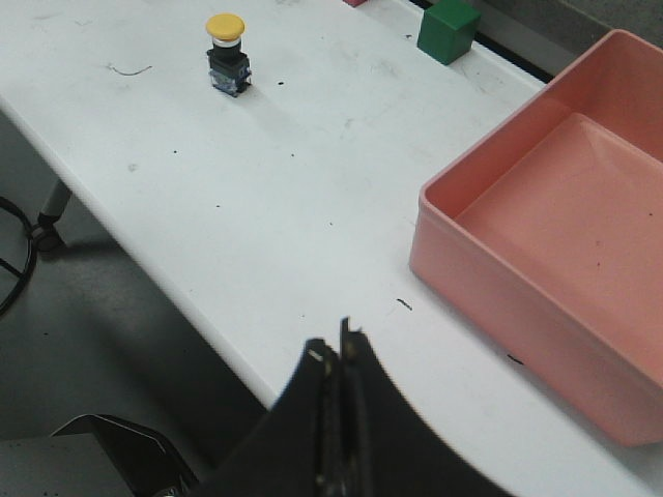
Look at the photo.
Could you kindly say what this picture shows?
It shows a dark gripper above a white table with an empty pink bin, a green block and a small yellow-topped object on it.
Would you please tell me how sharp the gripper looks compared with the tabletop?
The gripper at the bottom looks blurry, while the tabletop is fairly sharp.
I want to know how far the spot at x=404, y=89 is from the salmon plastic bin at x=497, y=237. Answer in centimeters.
approx. 21.5 centimetres
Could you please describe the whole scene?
A white, slightly marked tabletop holds an empty salmon-pink bin on the right, a green block near the top, and a small dark object with a yellow top at the upper left. Part of a red object is cut off by the top edge, and dark gripper fingers reach in from the bottom. Beside the table there is a dark grey floor with a black cable on it.
